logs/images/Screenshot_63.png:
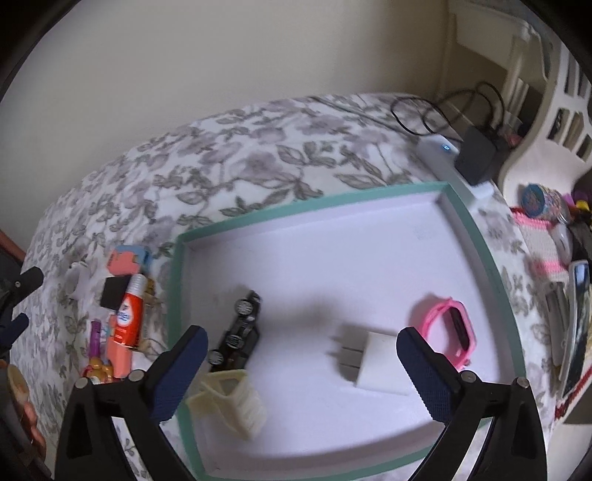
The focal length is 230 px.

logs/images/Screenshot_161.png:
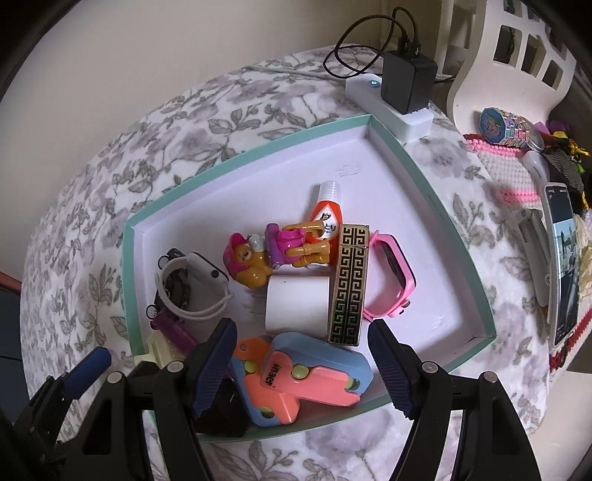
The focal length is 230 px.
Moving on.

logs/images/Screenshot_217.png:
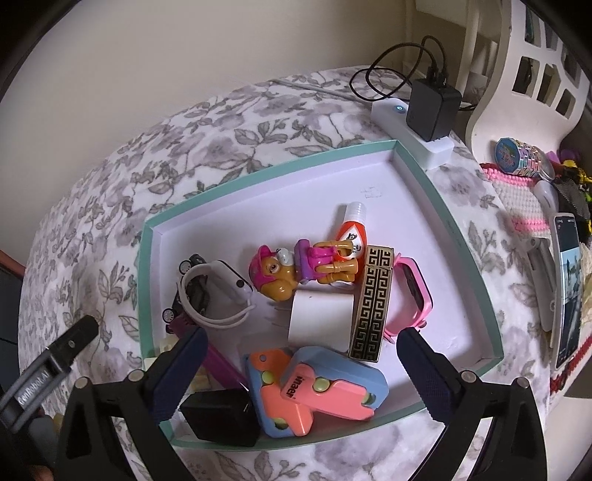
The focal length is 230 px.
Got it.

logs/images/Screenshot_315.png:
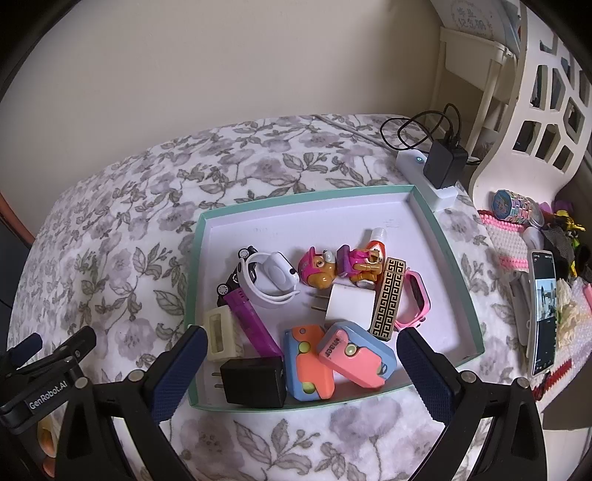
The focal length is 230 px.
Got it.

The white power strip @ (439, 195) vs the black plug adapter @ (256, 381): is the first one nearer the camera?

no

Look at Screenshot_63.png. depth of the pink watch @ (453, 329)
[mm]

163

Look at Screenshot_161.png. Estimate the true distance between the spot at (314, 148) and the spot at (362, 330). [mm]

179

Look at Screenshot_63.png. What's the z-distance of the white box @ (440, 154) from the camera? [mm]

226

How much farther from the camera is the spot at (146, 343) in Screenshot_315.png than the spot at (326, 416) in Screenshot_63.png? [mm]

74

